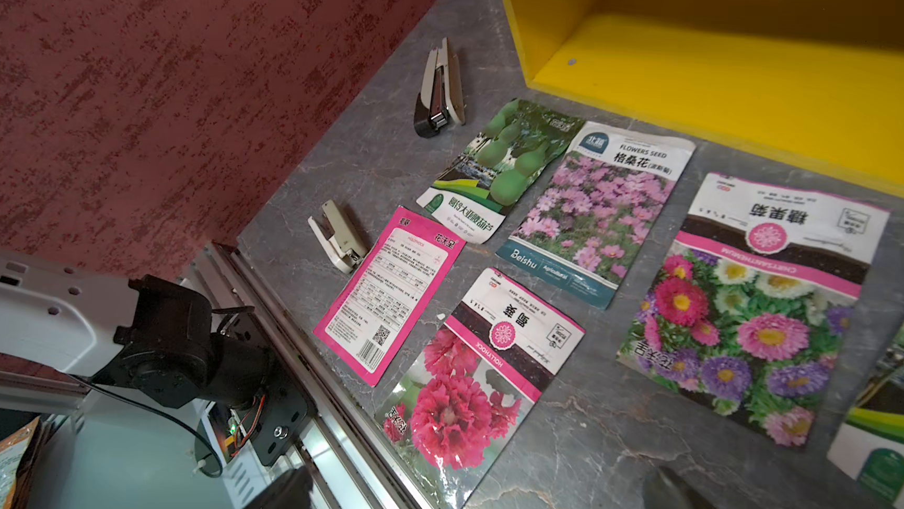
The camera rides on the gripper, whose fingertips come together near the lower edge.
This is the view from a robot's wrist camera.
Depth-wise, along the approach, the hollyhock bag @ (468,391) lies in front of the fingers by 6.9 inches.
